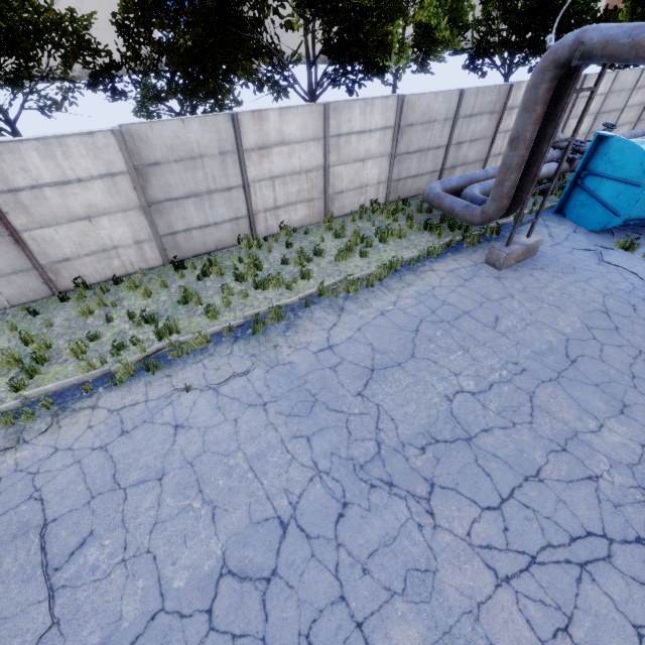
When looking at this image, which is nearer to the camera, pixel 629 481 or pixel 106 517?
pixel 106 517

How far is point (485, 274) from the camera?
9.43m

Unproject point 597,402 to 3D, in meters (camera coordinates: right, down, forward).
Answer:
(5.25, 1.53, 6.16)

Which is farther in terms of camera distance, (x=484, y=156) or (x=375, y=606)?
(x=484, y=156)

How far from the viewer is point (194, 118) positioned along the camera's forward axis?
323 inches

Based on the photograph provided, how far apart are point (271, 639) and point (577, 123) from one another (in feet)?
38.2

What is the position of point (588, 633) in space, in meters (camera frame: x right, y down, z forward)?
(3.14, 3.67, 3.81)

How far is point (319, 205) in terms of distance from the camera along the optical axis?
11.7 meters

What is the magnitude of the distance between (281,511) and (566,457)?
15.6 feet

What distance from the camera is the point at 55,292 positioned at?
28.8 ft

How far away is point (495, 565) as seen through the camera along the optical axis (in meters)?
4.30

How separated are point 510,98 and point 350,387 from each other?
14.8 meters

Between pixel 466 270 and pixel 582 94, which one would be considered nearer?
pixel 466 270

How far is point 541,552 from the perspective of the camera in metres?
4.40

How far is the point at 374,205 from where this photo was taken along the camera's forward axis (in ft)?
41.8

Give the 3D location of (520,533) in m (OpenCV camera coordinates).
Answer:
(2.81, 2.99, 4.57)

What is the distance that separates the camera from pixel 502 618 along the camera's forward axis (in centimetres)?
391

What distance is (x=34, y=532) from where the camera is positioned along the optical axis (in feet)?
15.1

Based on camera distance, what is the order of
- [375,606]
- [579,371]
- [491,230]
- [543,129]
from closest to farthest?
[375,606], [579,371], [543,129], [491,230]

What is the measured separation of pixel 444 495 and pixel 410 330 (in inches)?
146

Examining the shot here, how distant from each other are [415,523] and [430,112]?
12955 mm

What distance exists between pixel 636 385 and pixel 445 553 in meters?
5.38

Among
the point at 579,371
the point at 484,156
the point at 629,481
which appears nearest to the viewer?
the point at 629,481
